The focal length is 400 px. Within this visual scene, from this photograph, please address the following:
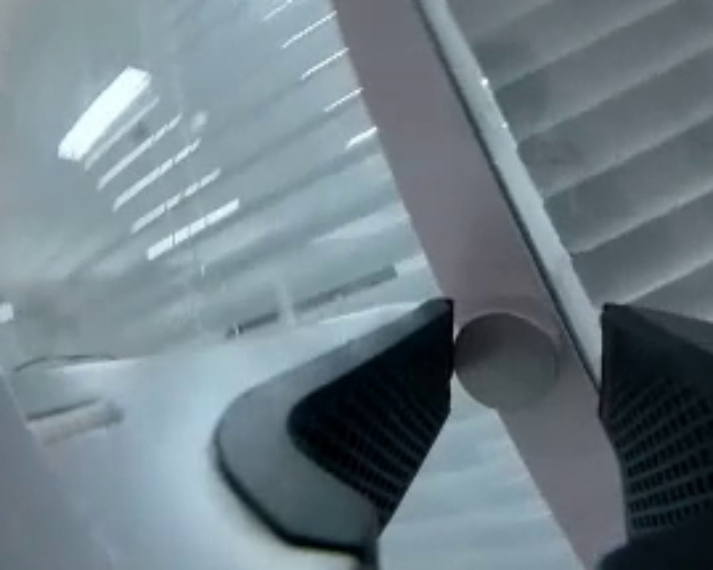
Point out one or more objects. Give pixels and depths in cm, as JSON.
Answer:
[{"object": "small round knob", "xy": [502, 359], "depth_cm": 11.0}]

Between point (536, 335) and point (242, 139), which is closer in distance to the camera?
point (536, 335)

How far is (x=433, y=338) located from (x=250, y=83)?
0.17 meters

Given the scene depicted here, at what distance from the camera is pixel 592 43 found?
107mm

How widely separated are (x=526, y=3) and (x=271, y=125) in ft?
0.45

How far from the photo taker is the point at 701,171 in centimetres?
9.8

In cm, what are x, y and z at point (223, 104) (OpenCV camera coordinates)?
(-7.8, -9.1, 21.8)

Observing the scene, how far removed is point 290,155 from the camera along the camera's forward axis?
198mm

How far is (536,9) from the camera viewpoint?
0.12 metres

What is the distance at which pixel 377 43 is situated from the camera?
0.12m

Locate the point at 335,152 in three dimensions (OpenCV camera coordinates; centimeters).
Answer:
(-1.2, -5.8, 18.3)

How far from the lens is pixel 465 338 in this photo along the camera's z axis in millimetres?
112

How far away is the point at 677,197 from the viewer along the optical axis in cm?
10.5

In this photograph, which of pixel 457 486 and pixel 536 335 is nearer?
pixel 536 335

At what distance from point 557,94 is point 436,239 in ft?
0.23

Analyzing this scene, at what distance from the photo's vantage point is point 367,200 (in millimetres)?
179

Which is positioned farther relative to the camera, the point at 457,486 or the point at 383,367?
the point at 457,486

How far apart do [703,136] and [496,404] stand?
0.372 feet
